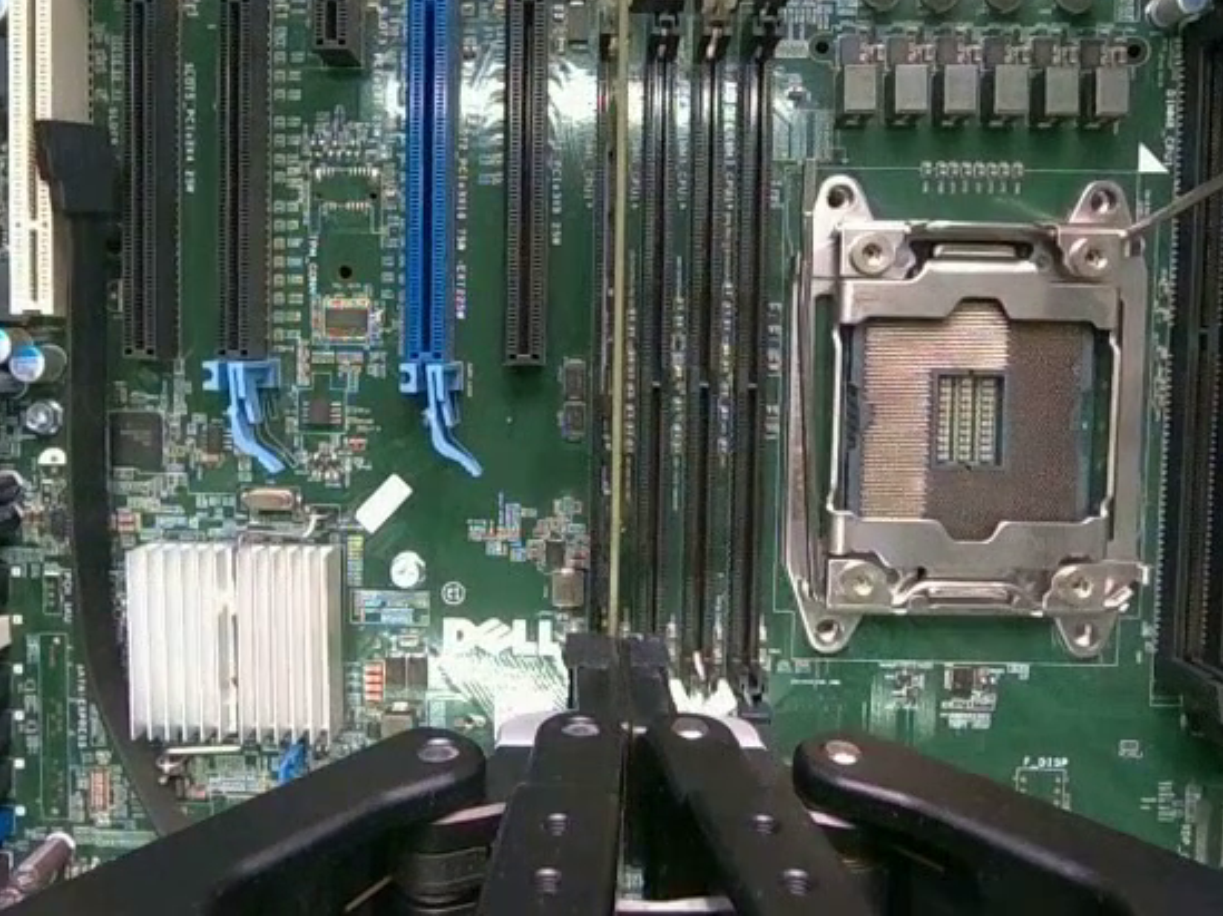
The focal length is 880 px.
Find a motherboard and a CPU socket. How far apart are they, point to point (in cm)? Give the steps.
Motherboard: pixel (629, 241), depth: about 18.8 cm
CPU socket: pixel (970, 359), depth: about 18.7 cm
Gap in the image plane: about 7.7 cm
Depth gap = 18.8 - 18.7 = 0.1 cm
Total distance = sqrt(gap in the image plane^2 + depth gap^2) = sqrt(7.7^2 + 0.1^2) = 7.7 cm
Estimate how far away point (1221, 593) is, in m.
0.185
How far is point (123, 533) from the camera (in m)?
0.196
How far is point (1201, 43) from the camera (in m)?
0.181
